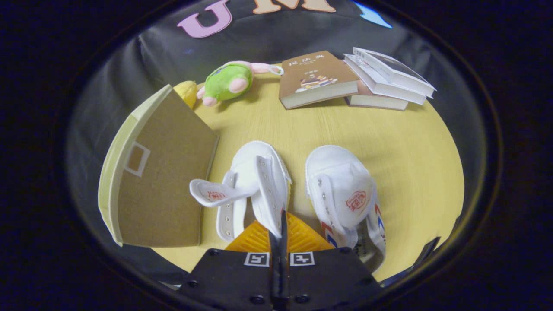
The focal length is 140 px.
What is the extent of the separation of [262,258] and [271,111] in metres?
0.302

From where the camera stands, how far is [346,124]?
0.246 meters

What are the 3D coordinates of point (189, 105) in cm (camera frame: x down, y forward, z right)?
(-21.0, 36.1, -29.7)

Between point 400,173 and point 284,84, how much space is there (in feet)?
1.035

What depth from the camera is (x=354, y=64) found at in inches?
10.05

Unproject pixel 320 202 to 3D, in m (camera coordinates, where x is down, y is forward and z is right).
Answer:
(0.056, 0.154, 0.047)

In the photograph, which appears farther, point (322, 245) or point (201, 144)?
point (201, 144)

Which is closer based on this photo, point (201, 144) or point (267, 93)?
point (201, 144)

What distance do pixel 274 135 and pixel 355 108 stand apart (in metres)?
0.191

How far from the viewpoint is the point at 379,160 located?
201 millimetres

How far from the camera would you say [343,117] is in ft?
0.833

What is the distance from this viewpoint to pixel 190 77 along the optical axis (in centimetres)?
56.1

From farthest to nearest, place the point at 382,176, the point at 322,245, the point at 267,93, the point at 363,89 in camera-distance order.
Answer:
1. the point at 267,93
2. the point at 363,89
3. the point at 382,176
4. the point at 322,245

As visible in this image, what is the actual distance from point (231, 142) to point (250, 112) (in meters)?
0.094

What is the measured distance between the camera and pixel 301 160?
0.229 metres

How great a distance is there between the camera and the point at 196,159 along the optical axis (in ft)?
0.726

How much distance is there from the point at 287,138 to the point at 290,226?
0.180 meters

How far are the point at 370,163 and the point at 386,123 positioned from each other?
4.94 inches

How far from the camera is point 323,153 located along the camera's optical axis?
0.183 m

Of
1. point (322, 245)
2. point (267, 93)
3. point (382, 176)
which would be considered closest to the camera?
point (322, 245)

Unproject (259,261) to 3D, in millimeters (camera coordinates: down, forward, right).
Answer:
(65, 60, -12)

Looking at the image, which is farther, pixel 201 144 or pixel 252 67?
pixel 252 67

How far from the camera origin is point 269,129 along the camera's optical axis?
0.892ft
